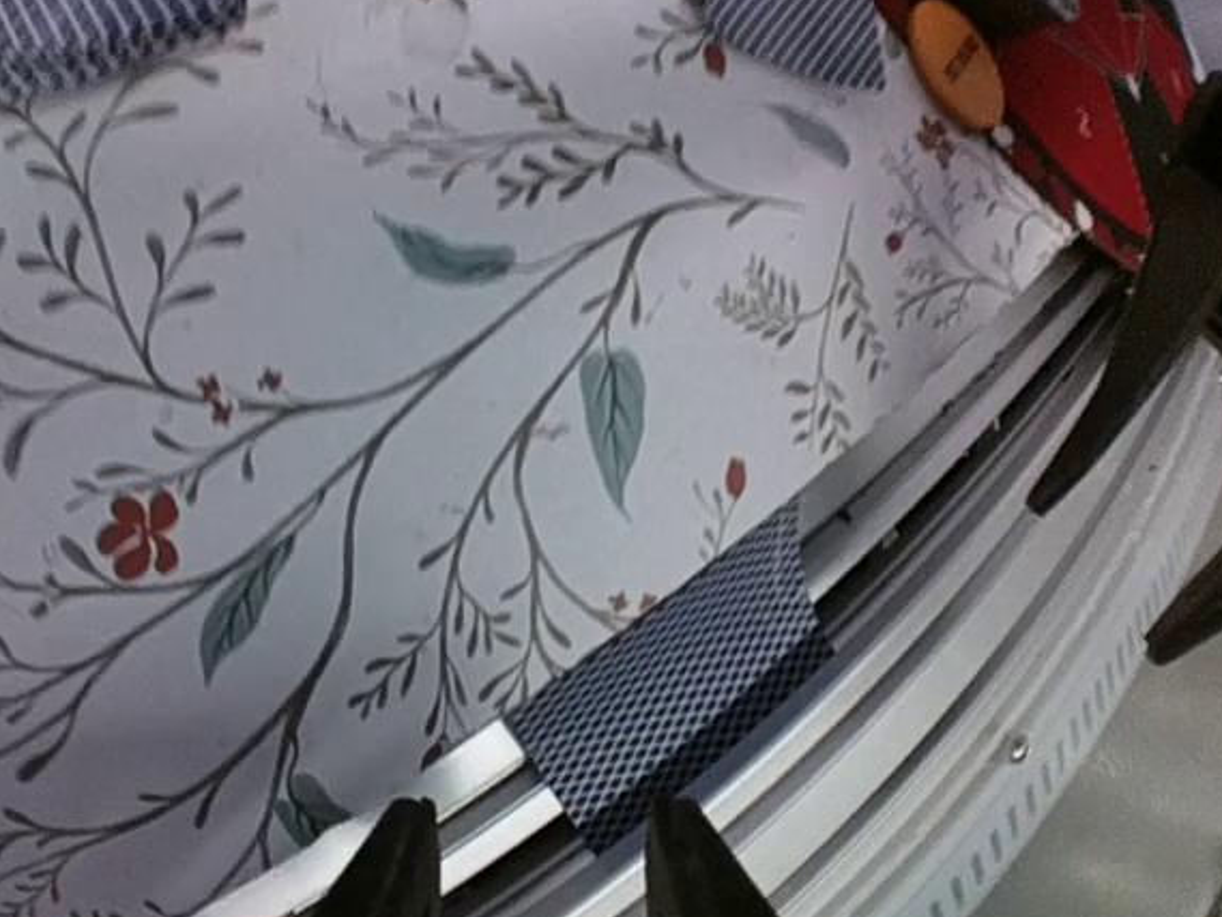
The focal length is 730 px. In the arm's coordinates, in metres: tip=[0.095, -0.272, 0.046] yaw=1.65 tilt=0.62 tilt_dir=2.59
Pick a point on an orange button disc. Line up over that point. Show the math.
Orange button disc: at (950, 54)
Going straight down, the gripper lands at: (458, 739)
Gap right in the image ≈ 0.160 m
Gap up in the image ≈ 0.190 m
Image right, in the arm's axes = (cos(yaw), sin(yaw)) = (cos(1.65), sin(1.65)) = (-0.079, 0.997)
Image up, in the arm's axes = (-sin(yaw), cos(yaw)) = (-0.997, -0.079)
Move = gap right × image right + gap up × image up = 0.160 × (-0.079, 0.997) + 0.190 × (-0.997, -0.079) = (-0.202, 0.145) m
Target = tip + move = (0.095, -0.272) + (-0.202, 0.145) = (-0.107, -0.127) m
Distance to move = √((-0.202)² + 0.145²) = 0.249 m
Lined up before moving (within 0.02 m)? 0.249 ≥ 0.02, so no
